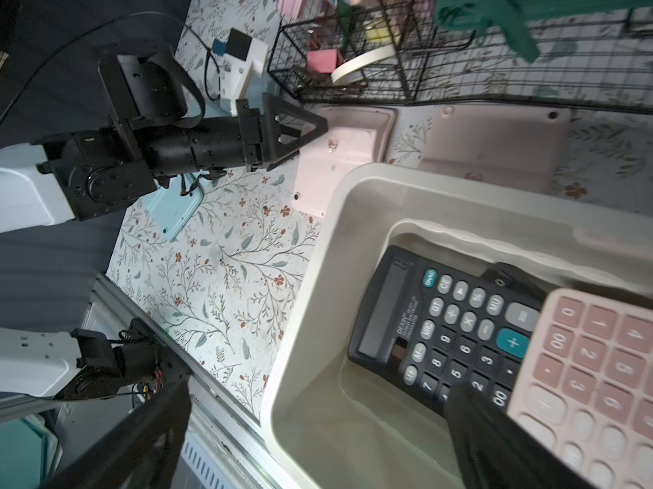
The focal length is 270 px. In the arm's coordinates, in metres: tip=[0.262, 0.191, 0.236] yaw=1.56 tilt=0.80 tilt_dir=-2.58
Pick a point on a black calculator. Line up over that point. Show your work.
Black calculator: pixel (445, 325)
Where the gripper would land: (421, 332)
Offset right in the image: about 0.021 m
Offset up in the image: about 0.007 m
Image right, in the arm's axes = (cos(yaw), sin(yaw)) = (cos(1.56), sin(1.56)) = (0.011, 1.000)
Image up, in the arm's axes = (-sin(yaw), cos(yaw)) = (-1.000, 0.011)
Move = offset right * image right + offset up * image up = 0.021 * (0.011, 1.000) + 0.007 * (-1.000, 0.011) = (-0.007, 0.021) m
Target = tip + move = (0.262, 0.191) + (-0.007, 0.021) = (0.255, 0.212) m
Distance to move = sqrt((-0.007)^2 + 0.021^2) = 0.022 m
Lined up to begin with (within 0.02 m)? 0.022 >= 0.02, so no
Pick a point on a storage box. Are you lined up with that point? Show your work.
Storage box: pixel (350, 434)
Where the gripper would land: (421, 332)
Offset right in the image: about -0.056 m
Offset up in the image: about -0.079 m
Image right, in the arm's axes = (cos(yaw), sin(yaw)) = (cos(1.56), sin(1.56)) = (0.011, 1.000)
Image up, in the arm's axes = (-sin(yaw), cos(yaw)) = (-1.000, 0.011)
Move = offset right * image right + offset up * image up = -0.056 * (0.011, 1.000) + (-0.079) * (-1.000, 0.011) = (0.078, -0.057) m
Target = tip + move = (0.262, 0.191) + (0.078, -0.057) = (0.340, 0.134) m
Distance to move = sqrt(0.078^2 + (-0.057)^2) = 0.097 m
Lined up (within 0.02 m)? 0.097 >= 0.02, so no
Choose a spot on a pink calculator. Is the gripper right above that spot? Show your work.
Pink calculator: pixel (619, 390)
Where the gripper would land: (421, 332)
Offset right in the image: about 0.122 m
Offset up in the image: about -0.021 m
Image right, in the arm's axes = (cos(yaw), sin(yaw)) = (cos(1.56), sin(1.56)) = (0.011, 1.000)
Image up, in the arm's axes = (-sin(yaw), cos(yaw)) = (-1.000, 0.011)
Move = offset right * image right + offset up * image up = 0.122 * (0.011, 1.000) + (-0.021) * (-1.000, 0.011) = (0.022, 0.122) m
Target = tip + move = (0.262, 0.191) + (0.022, 0.122) = (0.284, 0.313) m
Distance to move = sqrt(0.022^2 + 0.122^2) = 0.124 m
Lined up (within 0.02 m)? 0.124 >= 0.02, so no
